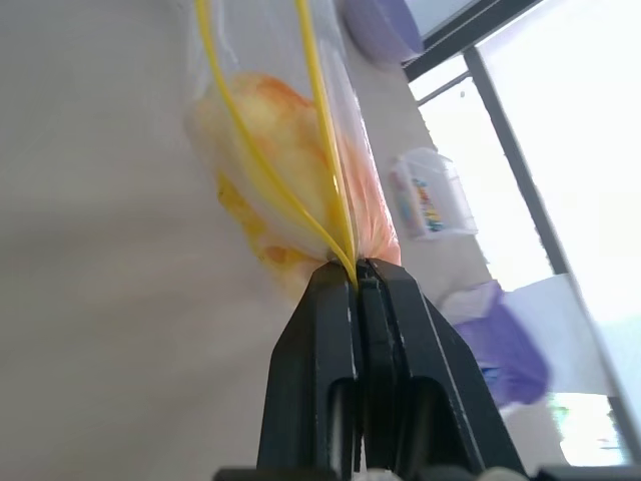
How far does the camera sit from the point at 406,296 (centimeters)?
I'd say 7.3 centimeters.
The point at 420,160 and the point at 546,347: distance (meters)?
The distance is about 0.248 meters.
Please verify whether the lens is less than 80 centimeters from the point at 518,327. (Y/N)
Y.
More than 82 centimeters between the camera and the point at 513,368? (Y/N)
N.
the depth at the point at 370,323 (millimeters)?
About 69 millimeters from the camera.
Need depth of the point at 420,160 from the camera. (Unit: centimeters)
Roughly 48.8 centimeters from the viewpoint.
